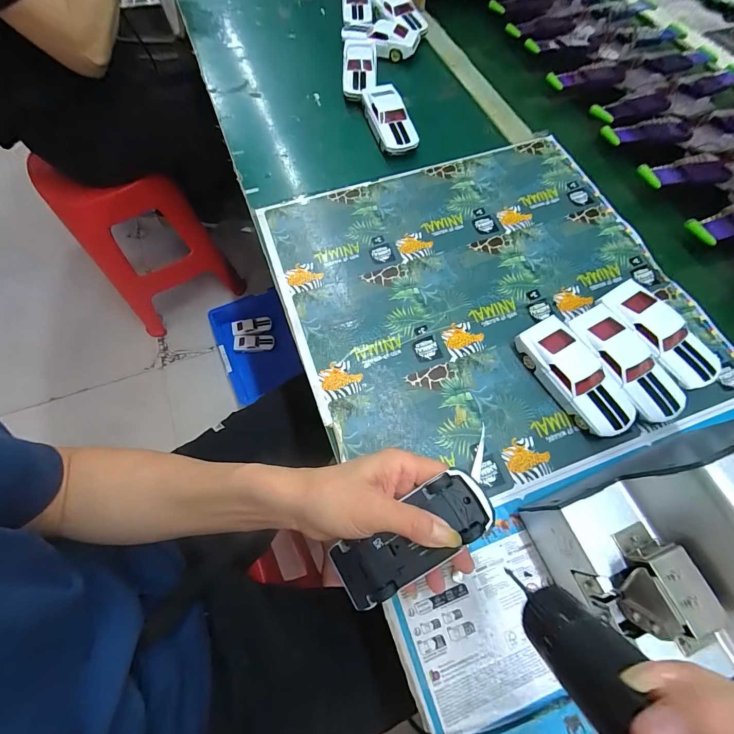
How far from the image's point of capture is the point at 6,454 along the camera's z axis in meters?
0.272

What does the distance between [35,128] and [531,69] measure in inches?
38.68

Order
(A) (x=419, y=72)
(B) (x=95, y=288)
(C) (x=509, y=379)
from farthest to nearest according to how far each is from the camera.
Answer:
(B) (x=95, y=288), (A) (x=419, y=72), (C) (x=509, y=379)

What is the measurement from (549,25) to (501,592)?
2.884 ft

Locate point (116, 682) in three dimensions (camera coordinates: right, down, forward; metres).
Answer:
(-0.201, 0.253, 0.281)

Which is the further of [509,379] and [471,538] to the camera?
[509,379]

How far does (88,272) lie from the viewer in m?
1.708

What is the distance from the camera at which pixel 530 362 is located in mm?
373

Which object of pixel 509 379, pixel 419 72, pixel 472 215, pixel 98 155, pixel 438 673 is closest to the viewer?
pixel 438 673

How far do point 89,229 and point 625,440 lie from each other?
121.8 centimetres

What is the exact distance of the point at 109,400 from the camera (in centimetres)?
115.7

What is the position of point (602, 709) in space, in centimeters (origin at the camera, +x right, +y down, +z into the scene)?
(9.2, 13.3, 13.6)

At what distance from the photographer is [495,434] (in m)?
0.353

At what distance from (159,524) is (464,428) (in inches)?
11.51

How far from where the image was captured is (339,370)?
1.246 feet

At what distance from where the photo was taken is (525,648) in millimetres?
285

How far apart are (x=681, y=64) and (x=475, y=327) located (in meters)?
0.596

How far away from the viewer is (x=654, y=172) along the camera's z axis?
0.455 metres

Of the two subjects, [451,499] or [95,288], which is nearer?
[451,499]

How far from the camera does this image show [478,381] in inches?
14.80

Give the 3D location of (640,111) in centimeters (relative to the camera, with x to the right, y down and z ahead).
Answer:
(40.5, -37.8, 51.9)

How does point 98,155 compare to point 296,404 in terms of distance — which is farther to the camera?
point 98,155

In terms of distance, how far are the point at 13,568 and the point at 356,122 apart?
66.3cm
